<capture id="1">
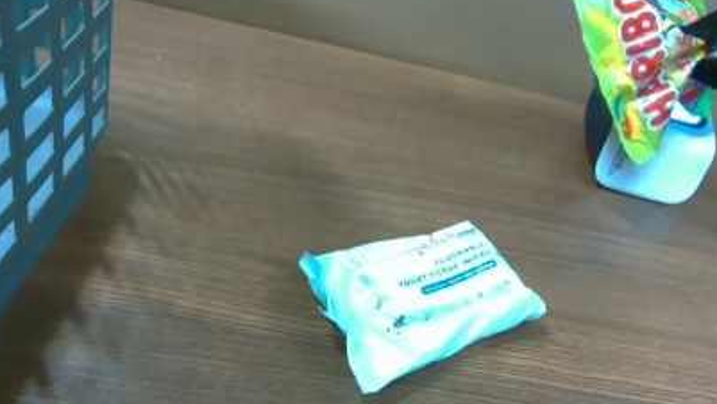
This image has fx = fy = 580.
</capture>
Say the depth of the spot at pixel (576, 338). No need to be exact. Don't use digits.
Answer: thirty-three centimetres
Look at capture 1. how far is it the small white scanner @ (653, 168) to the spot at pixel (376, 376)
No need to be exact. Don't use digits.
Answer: thirty-two centimetres
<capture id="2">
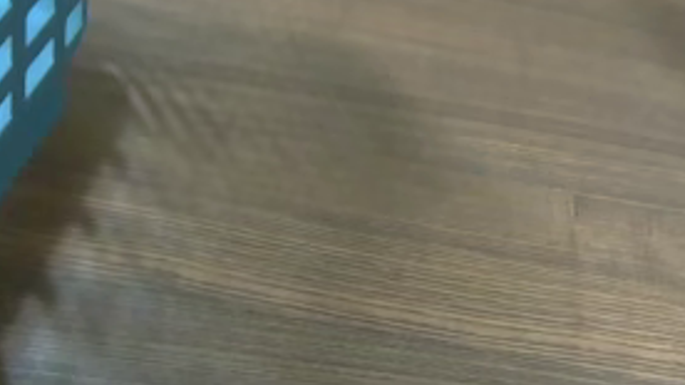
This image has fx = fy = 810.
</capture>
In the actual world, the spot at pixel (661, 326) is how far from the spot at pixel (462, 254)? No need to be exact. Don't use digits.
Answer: nine centimetres
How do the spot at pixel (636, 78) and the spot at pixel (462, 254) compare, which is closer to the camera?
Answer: the spot at pixel (462, 254)
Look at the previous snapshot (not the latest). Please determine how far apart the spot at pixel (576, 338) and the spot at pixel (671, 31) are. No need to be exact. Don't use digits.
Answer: twenty-three centimetres
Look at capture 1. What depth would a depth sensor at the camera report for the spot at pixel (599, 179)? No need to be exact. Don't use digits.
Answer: forty-eight centimetres
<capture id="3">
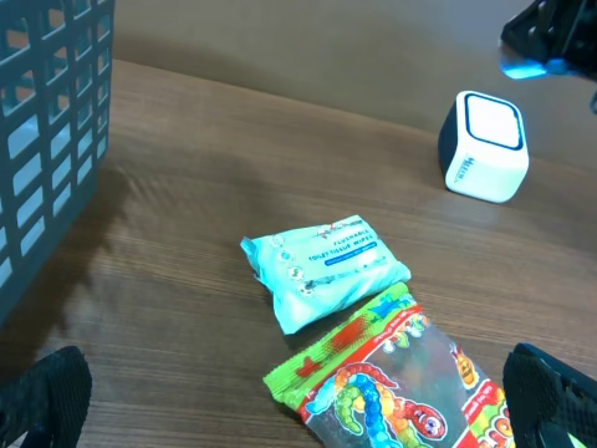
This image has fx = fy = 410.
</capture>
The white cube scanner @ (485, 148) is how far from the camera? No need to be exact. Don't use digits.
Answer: forty-six centimetres
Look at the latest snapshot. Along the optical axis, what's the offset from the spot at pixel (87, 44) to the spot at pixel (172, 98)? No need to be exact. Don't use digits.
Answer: twenty-five centimetres
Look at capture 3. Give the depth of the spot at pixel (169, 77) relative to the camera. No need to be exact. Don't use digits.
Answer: fifty-six centimetres
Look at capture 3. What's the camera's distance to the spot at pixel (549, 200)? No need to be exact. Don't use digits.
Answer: fifty-three centimetres
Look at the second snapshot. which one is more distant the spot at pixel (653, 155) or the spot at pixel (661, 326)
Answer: the spot at pixel (653, 155)
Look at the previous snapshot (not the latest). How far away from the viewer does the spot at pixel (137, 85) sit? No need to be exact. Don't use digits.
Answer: thirty-nine centimetres
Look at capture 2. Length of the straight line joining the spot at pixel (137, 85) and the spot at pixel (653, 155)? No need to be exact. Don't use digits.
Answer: twenty-six centimetres
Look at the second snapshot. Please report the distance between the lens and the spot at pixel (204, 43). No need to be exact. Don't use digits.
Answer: forty-three centimetres
